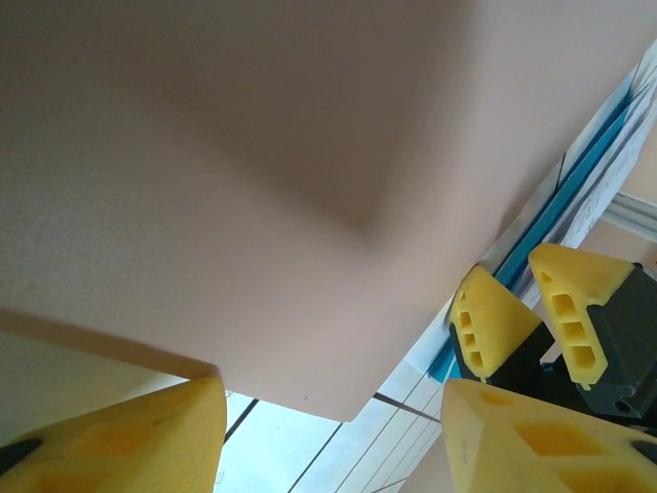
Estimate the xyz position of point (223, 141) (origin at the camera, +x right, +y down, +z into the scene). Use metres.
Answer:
(-0.018, -0.019, 0.071)

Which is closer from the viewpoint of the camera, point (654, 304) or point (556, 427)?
point (556, 427)

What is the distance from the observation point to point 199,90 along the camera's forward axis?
0.063 m

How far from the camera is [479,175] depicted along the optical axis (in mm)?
171

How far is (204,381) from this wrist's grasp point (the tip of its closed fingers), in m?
0.029

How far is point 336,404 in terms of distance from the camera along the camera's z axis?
0.193 meters

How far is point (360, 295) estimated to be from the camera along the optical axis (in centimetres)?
14.7

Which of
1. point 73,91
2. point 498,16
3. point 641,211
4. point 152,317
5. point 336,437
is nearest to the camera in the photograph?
point 73,91

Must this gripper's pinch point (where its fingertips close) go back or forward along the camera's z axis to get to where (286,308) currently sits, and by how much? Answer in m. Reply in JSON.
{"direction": "forward", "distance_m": 0.022}

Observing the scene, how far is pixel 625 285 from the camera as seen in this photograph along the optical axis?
0.576ft

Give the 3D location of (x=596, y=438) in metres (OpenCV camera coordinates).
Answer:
(0.043, 0.030, 0.064)

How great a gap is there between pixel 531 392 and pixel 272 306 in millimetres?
193

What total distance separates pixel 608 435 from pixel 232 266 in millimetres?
76

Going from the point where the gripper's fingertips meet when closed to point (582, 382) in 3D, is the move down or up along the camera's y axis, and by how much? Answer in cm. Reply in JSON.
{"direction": "down", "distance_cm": 2.6}

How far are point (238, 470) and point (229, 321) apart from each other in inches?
3.32

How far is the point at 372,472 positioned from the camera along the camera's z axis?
0.367 meters

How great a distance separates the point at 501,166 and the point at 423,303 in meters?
0.077

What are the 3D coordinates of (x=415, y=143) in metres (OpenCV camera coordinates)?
(0.026, -0.031, 0.119)

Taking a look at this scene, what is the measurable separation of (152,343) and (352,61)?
7.2 cm

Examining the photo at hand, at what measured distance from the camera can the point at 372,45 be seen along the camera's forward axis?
0.085 m

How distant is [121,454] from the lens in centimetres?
6.2

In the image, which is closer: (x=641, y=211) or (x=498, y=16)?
(x=498, y=16)

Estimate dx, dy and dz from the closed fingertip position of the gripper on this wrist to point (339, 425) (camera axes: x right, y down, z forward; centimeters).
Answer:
(0.5, 6.0, 12.2)

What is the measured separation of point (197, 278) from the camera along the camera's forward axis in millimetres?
85

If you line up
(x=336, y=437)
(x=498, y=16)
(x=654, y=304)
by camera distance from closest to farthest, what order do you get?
(x=498, y=16)
(x=654, y=304)
(x=336, y=437)

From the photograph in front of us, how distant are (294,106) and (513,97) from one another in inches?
4.53

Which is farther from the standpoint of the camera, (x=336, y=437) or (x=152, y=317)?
(x=336, y=437)
